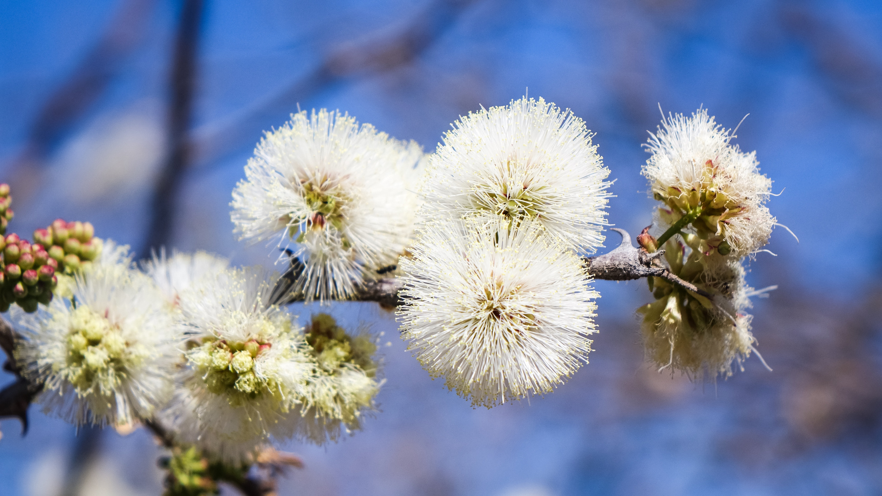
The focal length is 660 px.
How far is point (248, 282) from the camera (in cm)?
7.1
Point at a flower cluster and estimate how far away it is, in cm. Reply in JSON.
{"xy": [505, 254], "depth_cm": 6.0}
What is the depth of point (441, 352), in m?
0.060
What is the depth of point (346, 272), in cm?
7.1
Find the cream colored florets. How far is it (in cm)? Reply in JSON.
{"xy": [496, 308], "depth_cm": 6.2}
